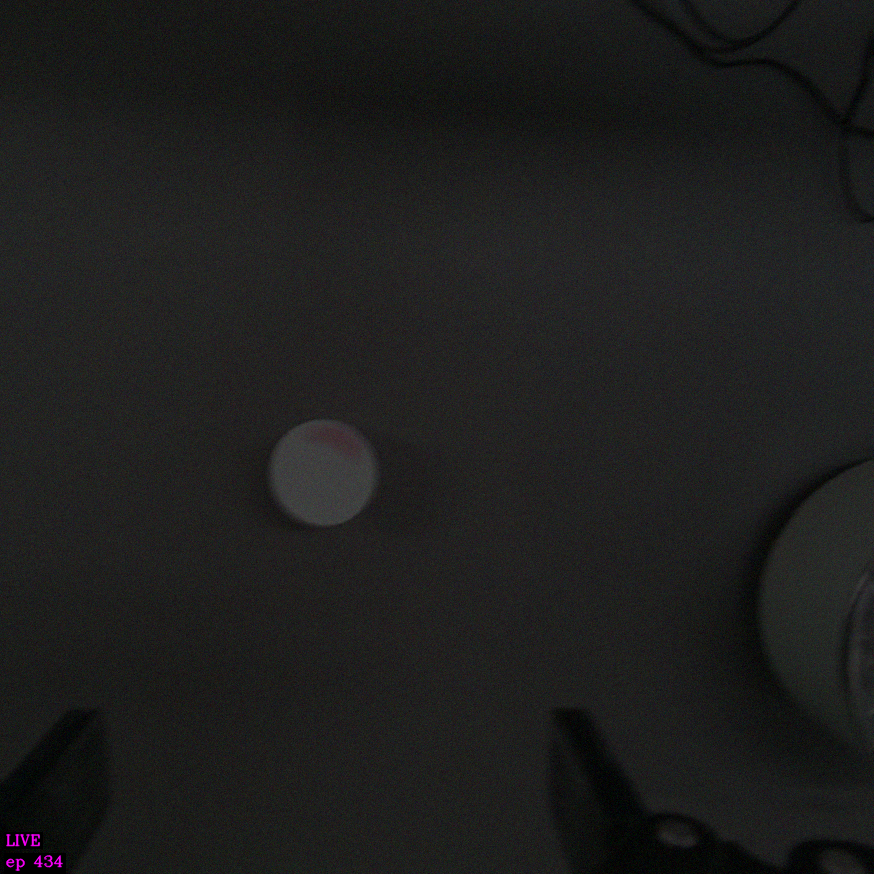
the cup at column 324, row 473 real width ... 86mm
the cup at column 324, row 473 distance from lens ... 623mm
